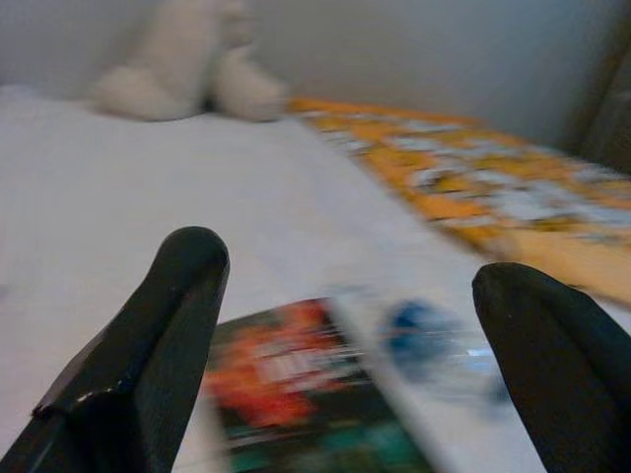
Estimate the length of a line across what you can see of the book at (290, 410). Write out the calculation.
Actual size ~ 12.3 cm
Opposite edges: (225, 434), (371, 381)
Size in pixels = sqrt((371 - 225)**2 + (434 - 381)**2) = 155 px
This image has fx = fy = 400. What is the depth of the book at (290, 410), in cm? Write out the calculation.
Distance from the camera = focal length * actual size / size in pixels = 400 * 12.3 / 155 = 31.7 cm
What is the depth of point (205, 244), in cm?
9.3
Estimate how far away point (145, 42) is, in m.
0.957
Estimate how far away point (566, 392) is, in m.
0.070
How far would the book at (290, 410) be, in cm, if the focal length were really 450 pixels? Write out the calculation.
Distance from the camera = focal length * actual size / size in pixels = 450 * 12.3 / 155 = 35.7 cm
